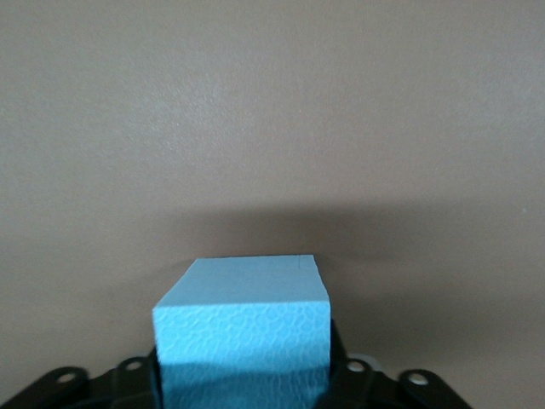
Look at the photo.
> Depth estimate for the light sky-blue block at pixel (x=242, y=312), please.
115 mm.
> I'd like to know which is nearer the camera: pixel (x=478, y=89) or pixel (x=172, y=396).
Pixel (x=172, y=396).
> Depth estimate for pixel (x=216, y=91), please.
166 mm.
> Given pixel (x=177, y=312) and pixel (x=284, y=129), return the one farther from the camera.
Pixel (x=284, y=129).
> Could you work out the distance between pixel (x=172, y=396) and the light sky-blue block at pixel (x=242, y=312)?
41 mm.
